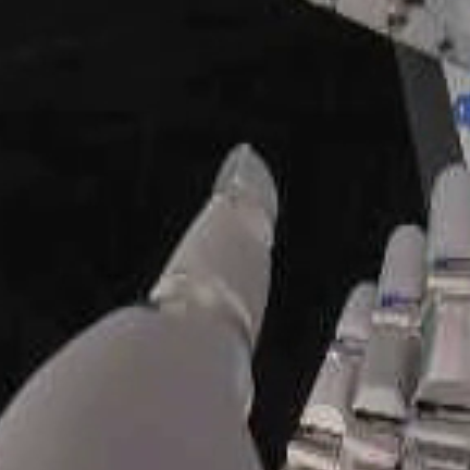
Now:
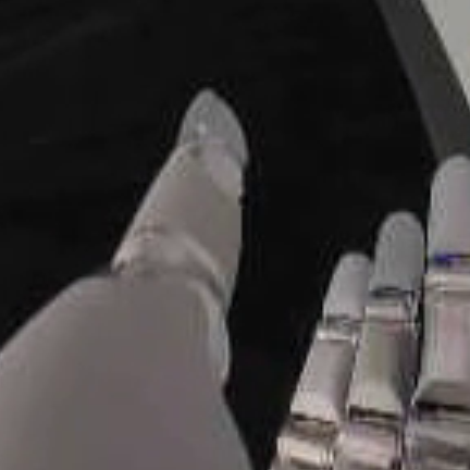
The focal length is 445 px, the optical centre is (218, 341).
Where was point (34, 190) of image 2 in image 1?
[10, 106]
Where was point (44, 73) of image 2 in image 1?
out of view
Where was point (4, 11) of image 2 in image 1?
out of view
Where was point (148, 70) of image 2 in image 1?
out of view
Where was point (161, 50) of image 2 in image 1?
out of view
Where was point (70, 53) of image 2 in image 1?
out of view
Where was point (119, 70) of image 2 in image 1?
out of view
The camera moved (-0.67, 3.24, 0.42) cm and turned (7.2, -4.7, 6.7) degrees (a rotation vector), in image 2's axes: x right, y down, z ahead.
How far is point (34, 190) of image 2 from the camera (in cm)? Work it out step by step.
Match in image 1: (10, 106)
Lens distortion: too large to triangulate
Estimated depth ≈ 124.6 cm
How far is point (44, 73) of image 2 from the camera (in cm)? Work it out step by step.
Match in image 1: out of view, so can't triangulate
Estimated depth ≈ 130.9 cm
